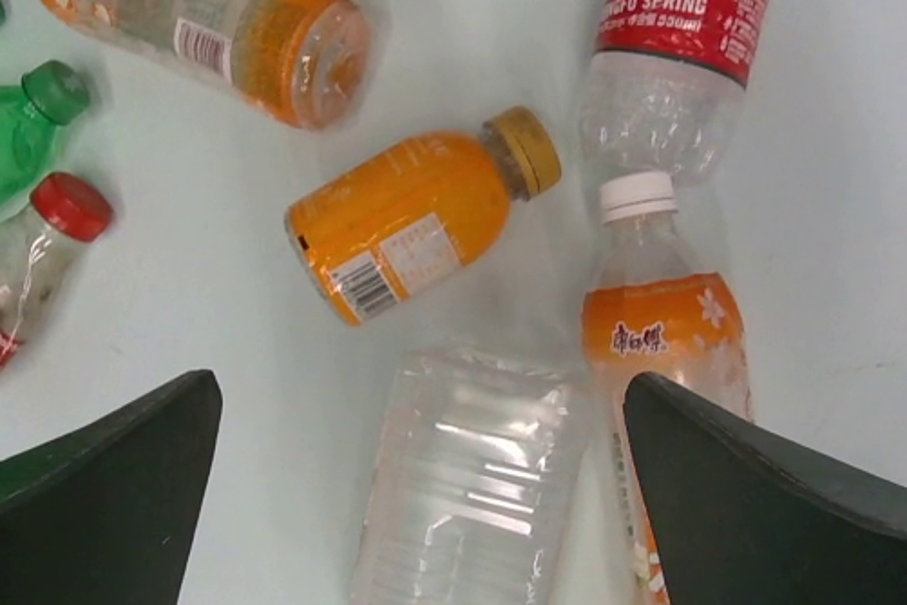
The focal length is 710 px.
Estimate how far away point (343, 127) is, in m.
0.367
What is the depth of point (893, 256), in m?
0.298
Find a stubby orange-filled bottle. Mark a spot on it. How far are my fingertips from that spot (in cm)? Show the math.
Where the fingertips would meet: pixel (420, 387), depth ≈ 14.9 cm
Stubby orange-filled bottle: pixel (415, 212), depth ≈ 29.0 cm
Ahead = object depth − fingertip depth = 29.0 − 14.9 = 14.1 cm
Right of the fingertips ≈ -0.3 cm
Down from the fingertips ≈ -5.5 cm
Total distance = √(ahead² + right² + down²) = √(14.1² + (-0.3)² + (-5.5)²) = 15.1 cm
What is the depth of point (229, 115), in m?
0.385
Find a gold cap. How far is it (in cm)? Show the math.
Pixel: (520, 129)
Opposite edges: (508, 111), (549, 186)
Apparent size = √((549 − 508)² + (186 − 111)²) = 85 px
Actual size ≈ 3.7 cm
Depth = focal length × actual size ÷ apparent size = 710 × 3.7 ÷ 85 = 30.9 cm
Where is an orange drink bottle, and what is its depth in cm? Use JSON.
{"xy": [661, 316], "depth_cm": 26.5}
